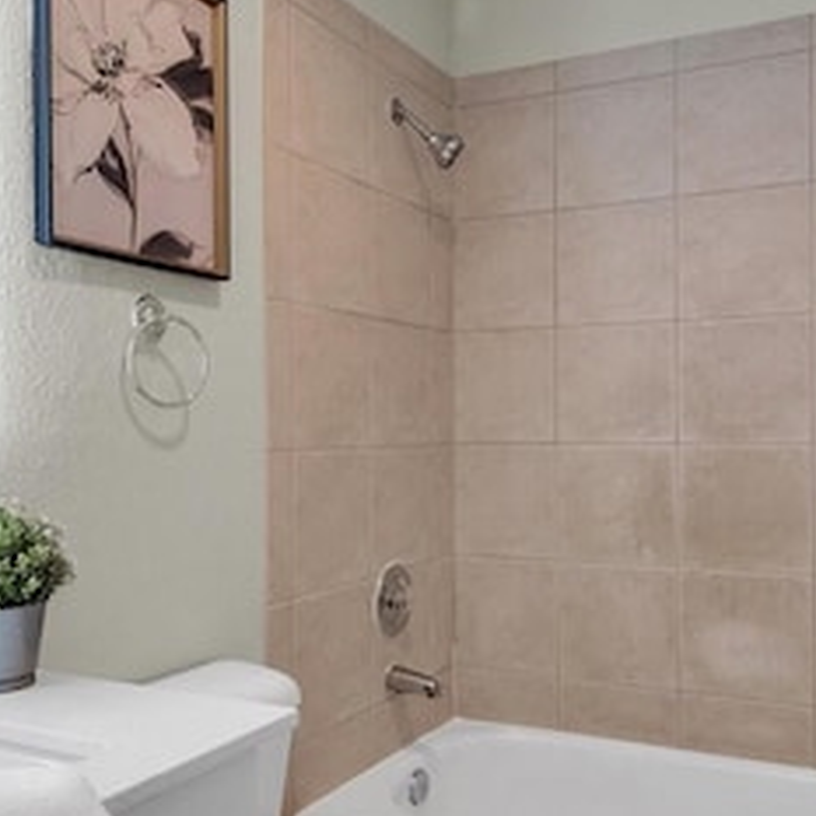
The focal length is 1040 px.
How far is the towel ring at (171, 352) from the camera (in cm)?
174.1
